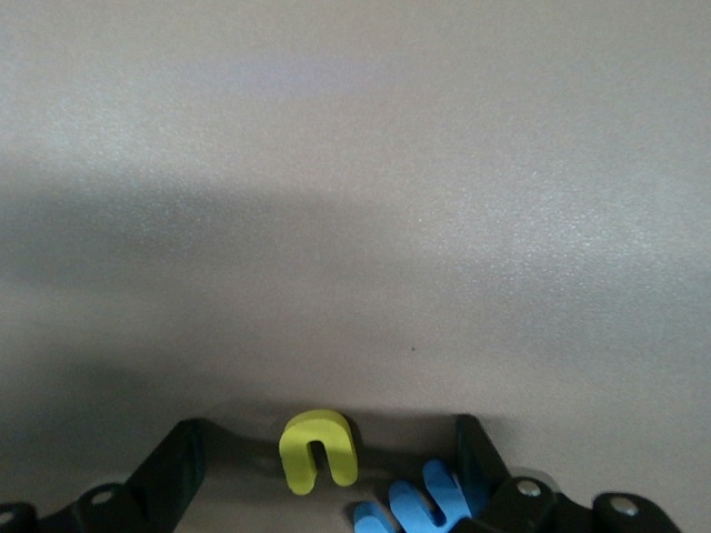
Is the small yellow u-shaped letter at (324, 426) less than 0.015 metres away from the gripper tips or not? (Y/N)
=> N
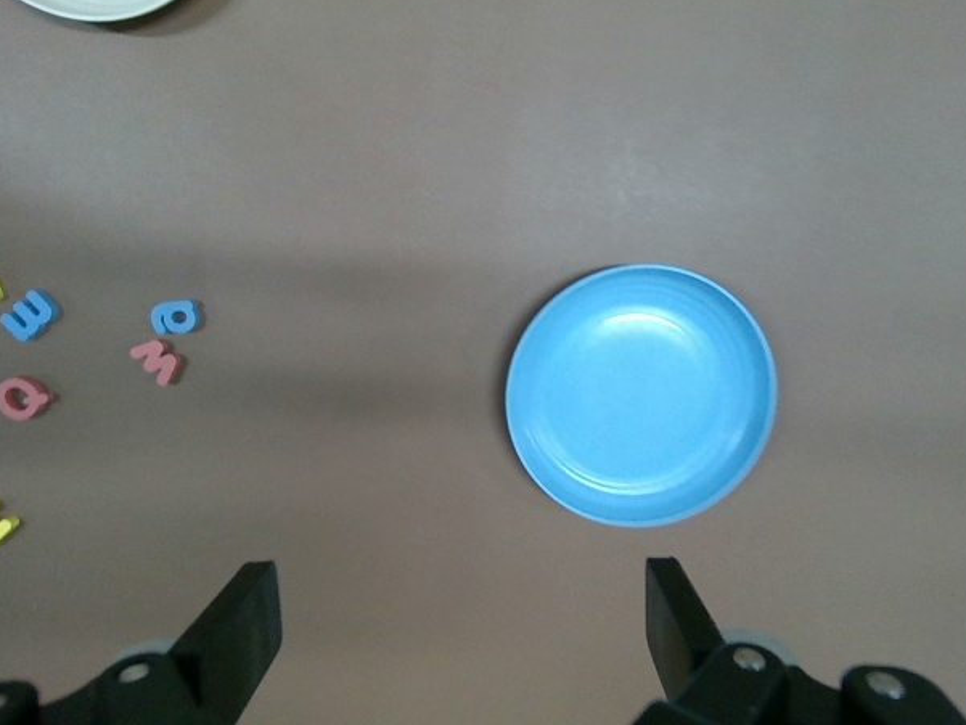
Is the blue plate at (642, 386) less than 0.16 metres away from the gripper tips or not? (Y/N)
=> N
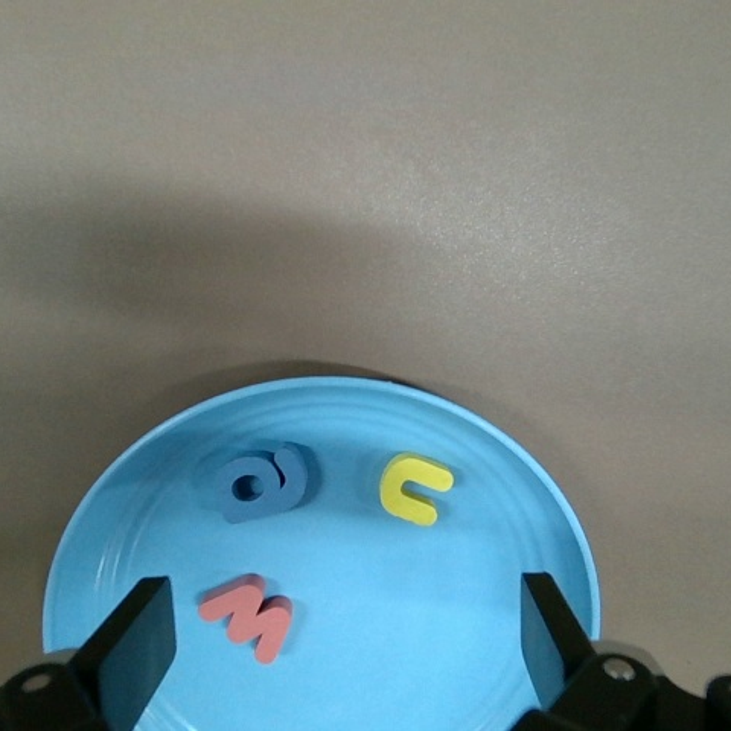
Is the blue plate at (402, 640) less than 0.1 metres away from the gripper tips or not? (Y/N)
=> Y
